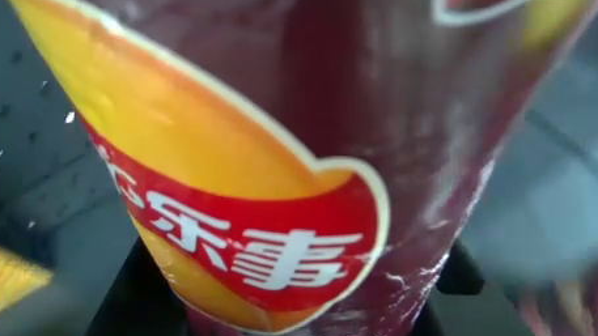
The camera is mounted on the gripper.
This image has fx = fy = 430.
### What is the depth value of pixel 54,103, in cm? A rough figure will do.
Approximately 20 centimeters

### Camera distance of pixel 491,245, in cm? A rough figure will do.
Approximately 27 centimeters

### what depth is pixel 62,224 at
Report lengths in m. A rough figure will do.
Approximately 0.27 meters

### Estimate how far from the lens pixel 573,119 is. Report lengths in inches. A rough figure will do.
Approximately 13 inches

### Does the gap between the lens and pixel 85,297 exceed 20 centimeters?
Yep

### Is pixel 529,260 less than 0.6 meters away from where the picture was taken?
Yep

